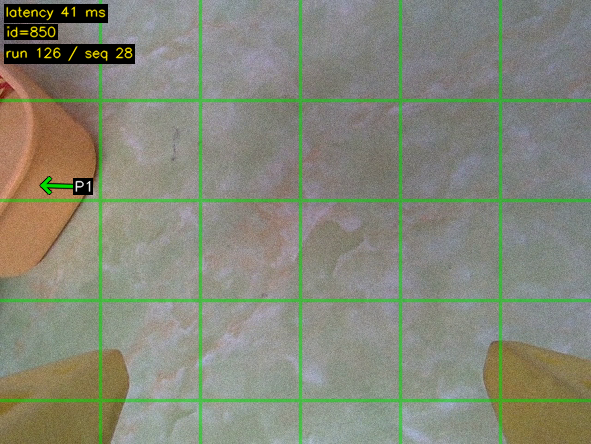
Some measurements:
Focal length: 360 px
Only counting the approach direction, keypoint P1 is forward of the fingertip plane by 16.7 centimetres.
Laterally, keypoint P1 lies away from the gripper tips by 18.0 centimetres to the left.
